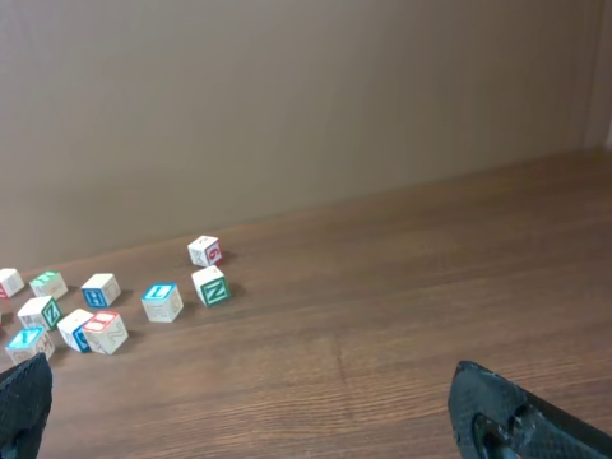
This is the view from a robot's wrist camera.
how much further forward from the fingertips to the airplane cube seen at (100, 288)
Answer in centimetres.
34 cm in the pointing direction.
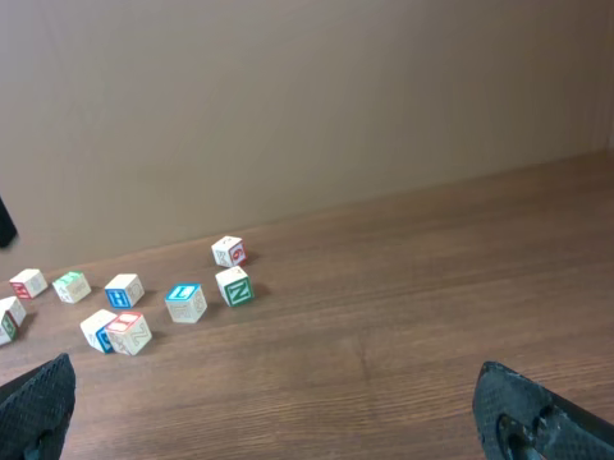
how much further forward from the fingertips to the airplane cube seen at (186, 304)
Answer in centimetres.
29 cm in the pointing direction.
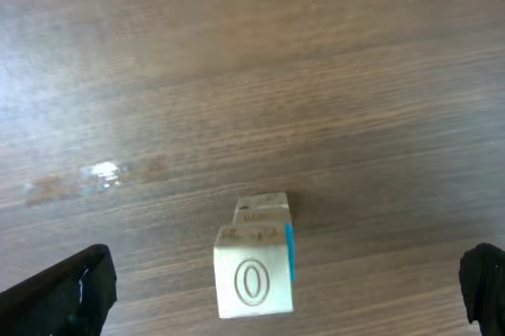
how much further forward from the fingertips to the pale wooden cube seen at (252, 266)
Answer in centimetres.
4 cm in the pointing direction.
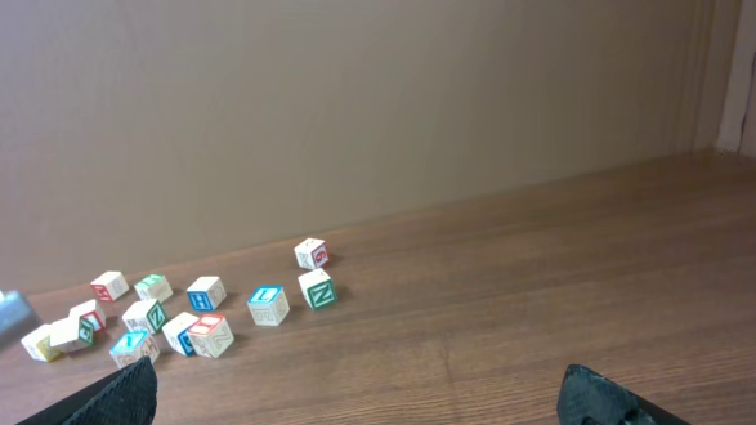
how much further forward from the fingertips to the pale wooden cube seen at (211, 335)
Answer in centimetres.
26 cm in the pointing direction.
